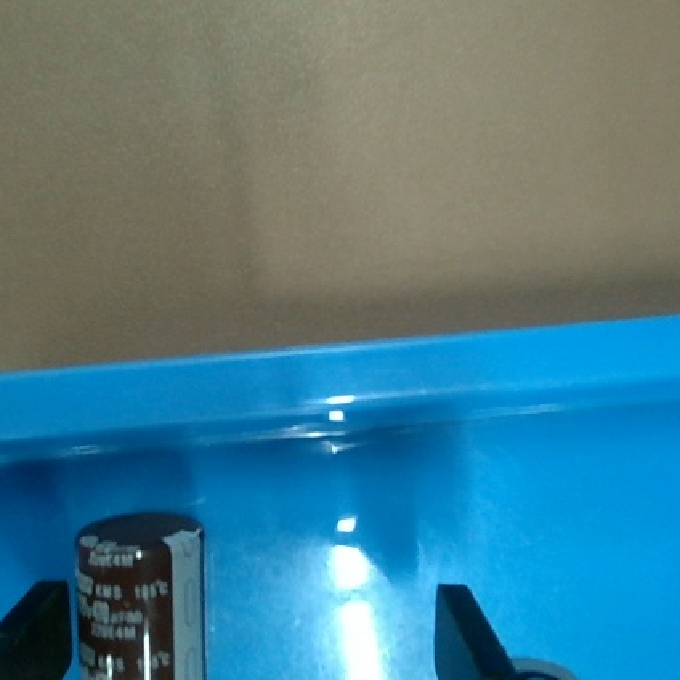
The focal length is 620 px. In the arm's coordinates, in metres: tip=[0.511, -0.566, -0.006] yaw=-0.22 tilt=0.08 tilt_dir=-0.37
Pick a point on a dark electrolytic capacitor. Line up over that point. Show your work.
Dark electrolytic capacitor: pixel (138, 562)
Where the gripper would land: (253, 615)
Gap right in the picture ≈ -0.024 m
Gap up in the picture ≈ 0.028 m
Picture right, in the arm's axes = (cos(yaw), sin(yaw)) = (cos(-0.22), sin(-0.22)) = (0.976, -0.218)
Picture up, in the arm's axes = (-sin(yaw), cos(yaw)) = (0.218, 0.976)
Move = gap right · picture right + gap up · picture up = -0.024 · (0.976, -0.218) + 0.028 · (0.218, 0.976) = (-0.017, 0.033) m
Target = tip + move = (0.511, -0.566) + (-0.017, 0.033) = (0.494, -0.533) m
Length of the move = √((-0.017)² + 0.033²) = 0.037 m
Already lined up (within 0.02 m)? 0.037 ≥ 0.02, so no
